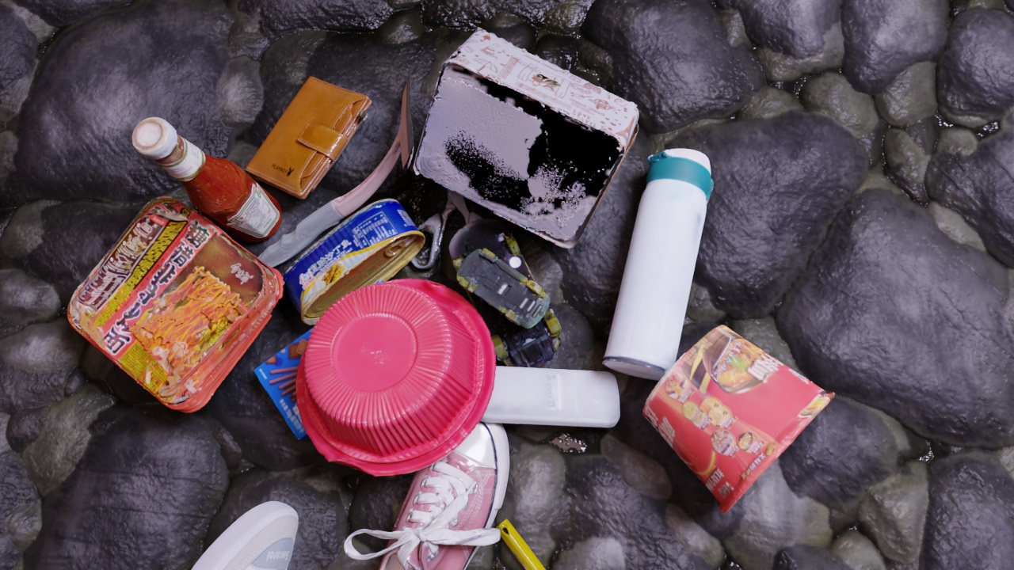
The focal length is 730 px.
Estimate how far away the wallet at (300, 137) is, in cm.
78.0
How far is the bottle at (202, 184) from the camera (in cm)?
69.3
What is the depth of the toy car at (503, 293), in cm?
67.9
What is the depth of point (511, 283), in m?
0.697
